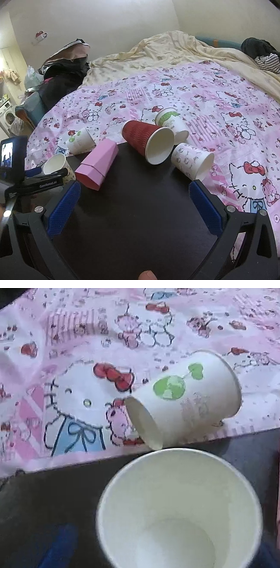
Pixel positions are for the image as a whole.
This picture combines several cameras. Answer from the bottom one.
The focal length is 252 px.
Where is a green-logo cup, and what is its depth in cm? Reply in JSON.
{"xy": [188, 401], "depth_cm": 18.4}
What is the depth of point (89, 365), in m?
0.269
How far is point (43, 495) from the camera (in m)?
0.190
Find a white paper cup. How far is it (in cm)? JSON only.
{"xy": [176, 522], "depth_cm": 14.6}
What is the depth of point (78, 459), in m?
0.213
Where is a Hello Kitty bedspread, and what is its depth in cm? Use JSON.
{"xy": [197, 319], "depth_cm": 35.8}
